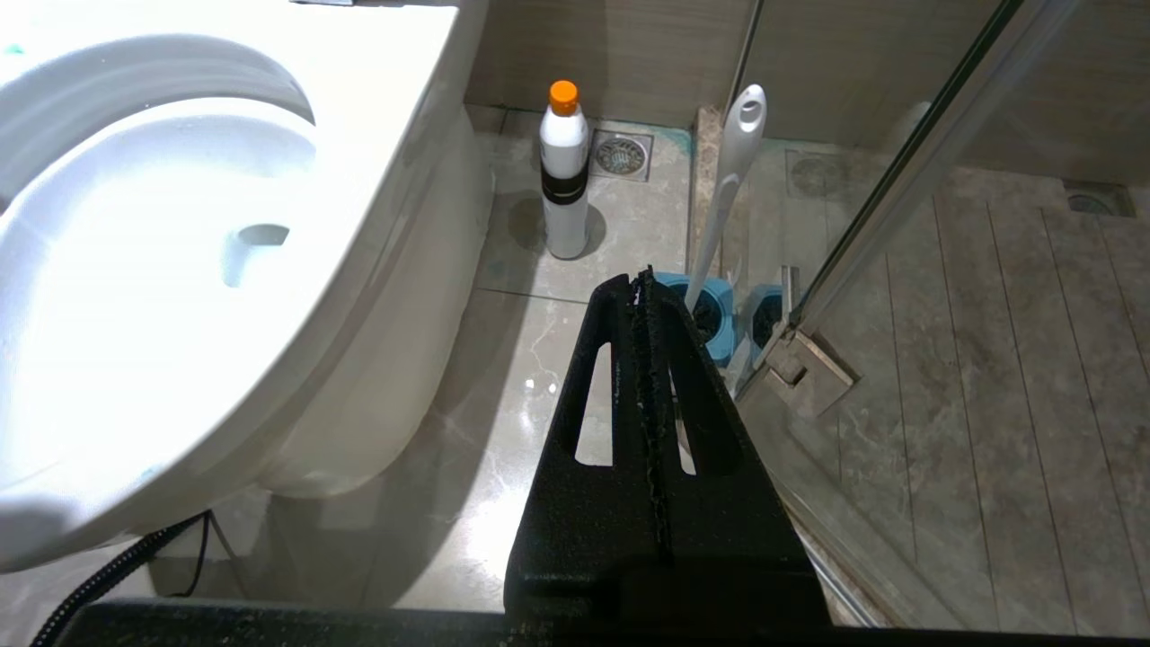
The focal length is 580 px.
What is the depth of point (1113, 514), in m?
0.325
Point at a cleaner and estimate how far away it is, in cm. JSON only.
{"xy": [564, 136], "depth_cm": 64.9}
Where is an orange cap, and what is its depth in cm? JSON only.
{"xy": [564, 93], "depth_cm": 62.8}
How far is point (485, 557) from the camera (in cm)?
65.8
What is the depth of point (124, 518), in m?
0.310
